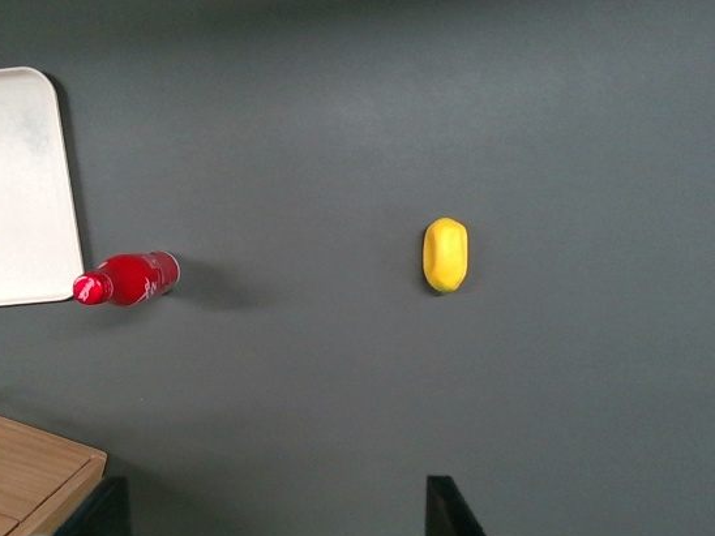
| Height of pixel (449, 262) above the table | 4 centimeters |
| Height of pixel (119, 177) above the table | 0 centimeters |
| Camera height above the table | 61 centimeters |
